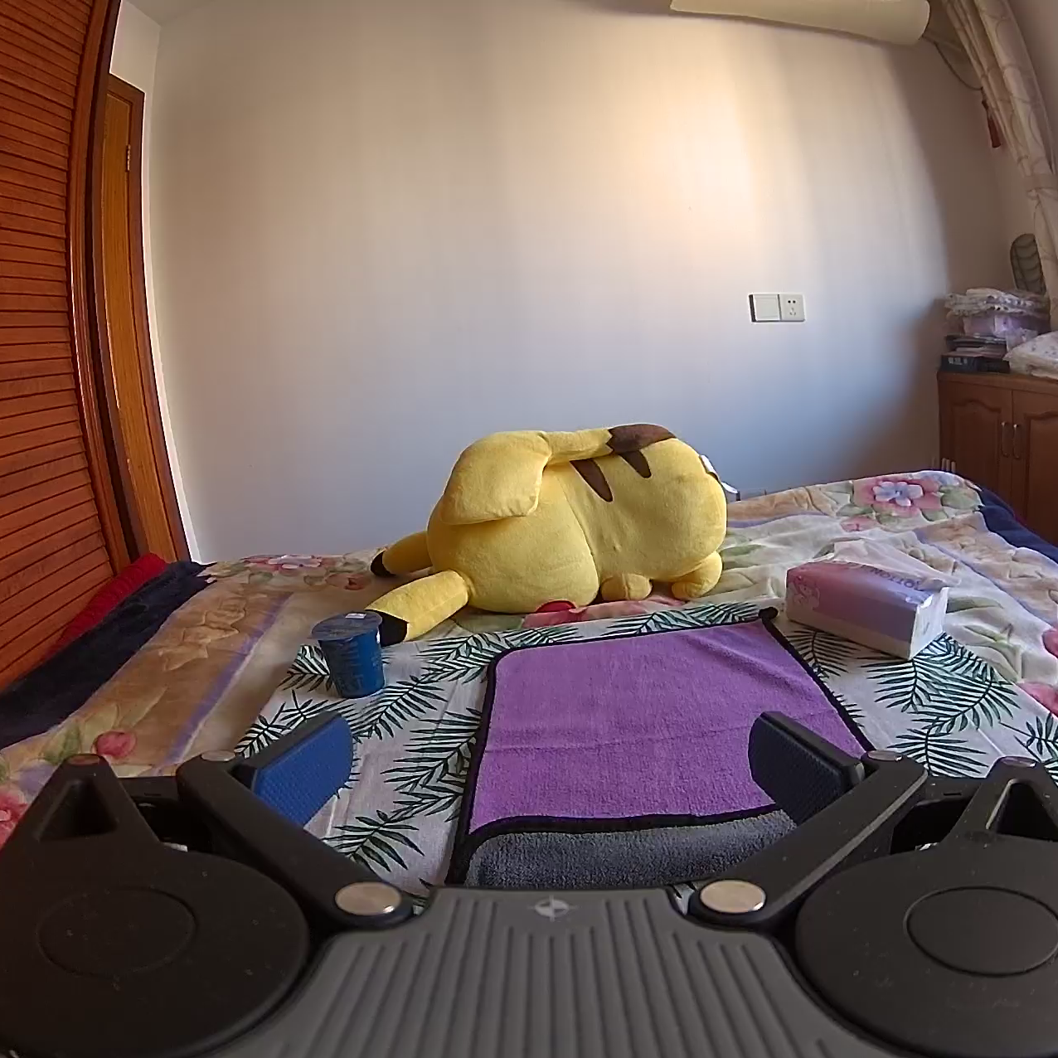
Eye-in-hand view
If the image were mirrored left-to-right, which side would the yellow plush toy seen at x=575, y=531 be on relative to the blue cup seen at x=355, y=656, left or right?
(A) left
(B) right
A
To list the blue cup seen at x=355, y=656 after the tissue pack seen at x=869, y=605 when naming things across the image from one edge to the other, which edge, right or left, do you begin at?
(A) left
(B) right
B
